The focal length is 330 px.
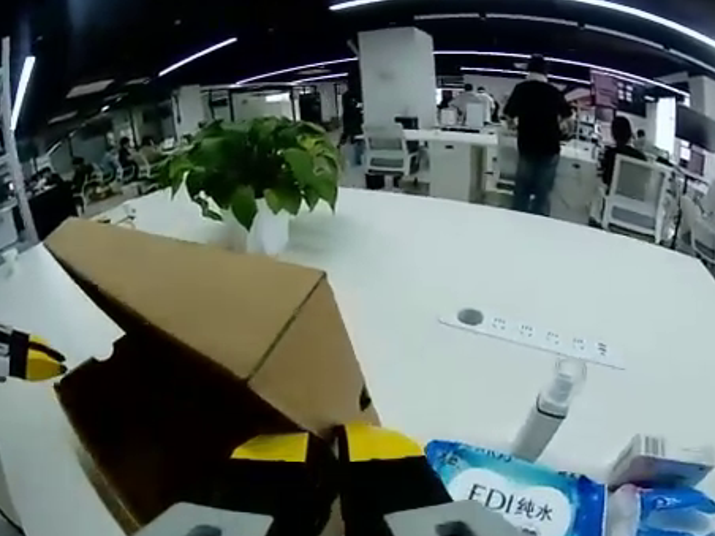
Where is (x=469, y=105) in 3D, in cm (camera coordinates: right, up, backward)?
(187.5, 266.8, -480.3)

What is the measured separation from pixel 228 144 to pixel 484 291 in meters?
0.504

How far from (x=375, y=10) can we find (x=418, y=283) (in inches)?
202.42

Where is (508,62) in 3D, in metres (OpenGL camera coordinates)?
(3.007, 3.963, -5.074)

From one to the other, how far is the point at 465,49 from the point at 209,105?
501.0 cm

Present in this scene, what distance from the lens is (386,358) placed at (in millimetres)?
400

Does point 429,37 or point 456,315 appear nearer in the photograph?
point 456,315

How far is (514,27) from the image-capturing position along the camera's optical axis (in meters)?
3.893

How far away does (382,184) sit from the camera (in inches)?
141.99

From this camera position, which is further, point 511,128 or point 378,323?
point 511,128

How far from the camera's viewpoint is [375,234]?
0.760 m

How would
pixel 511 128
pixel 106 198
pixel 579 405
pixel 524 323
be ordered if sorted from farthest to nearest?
pixel 106 198 → pixel 511 128 → pixel 524 323 → pixel 579 405

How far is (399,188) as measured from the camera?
3.478 m

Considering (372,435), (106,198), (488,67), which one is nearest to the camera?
(372,435)

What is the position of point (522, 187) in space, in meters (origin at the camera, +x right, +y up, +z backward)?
(1.370, 0.666, -2.454)

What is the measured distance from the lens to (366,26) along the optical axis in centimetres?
451.8

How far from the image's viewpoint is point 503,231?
2.495 feet

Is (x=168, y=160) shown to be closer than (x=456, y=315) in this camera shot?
No

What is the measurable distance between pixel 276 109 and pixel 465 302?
6.252 metres

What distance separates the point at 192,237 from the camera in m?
0.814

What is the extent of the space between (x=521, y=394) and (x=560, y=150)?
2.625 m

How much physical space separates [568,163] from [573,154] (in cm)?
19.8

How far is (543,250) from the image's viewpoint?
659 millimetres
